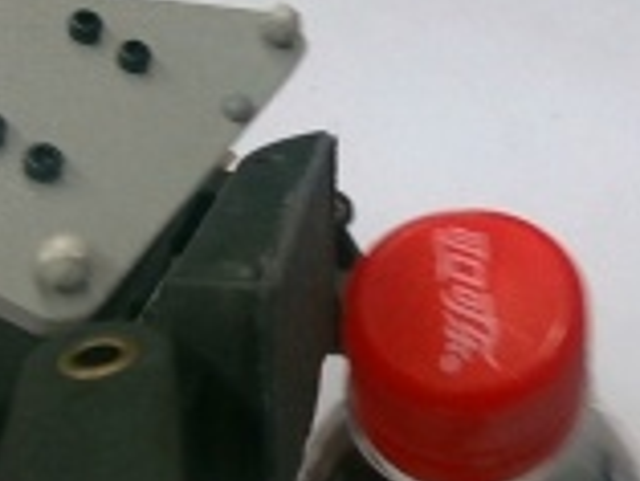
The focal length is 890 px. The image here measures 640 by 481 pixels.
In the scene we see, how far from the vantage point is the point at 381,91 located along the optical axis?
433 mm

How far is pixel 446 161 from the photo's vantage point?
39.5cm

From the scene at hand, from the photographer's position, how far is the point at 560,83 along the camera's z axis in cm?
41.7

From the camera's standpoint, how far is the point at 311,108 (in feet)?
1.415

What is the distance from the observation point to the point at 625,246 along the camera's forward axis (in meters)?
0.346

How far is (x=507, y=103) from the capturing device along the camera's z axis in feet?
1.354

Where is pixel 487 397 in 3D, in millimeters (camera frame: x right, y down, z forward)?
(16, 15, 83)

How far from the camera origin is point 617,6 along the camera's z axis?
1.480 feet

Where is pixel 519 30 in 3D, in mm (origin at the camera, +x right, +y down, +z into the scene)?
(105, -110, 449)

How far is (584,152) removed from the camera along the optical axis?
0.384 meters

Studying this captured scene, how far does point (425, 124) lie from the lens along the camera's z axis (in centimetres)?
41.3
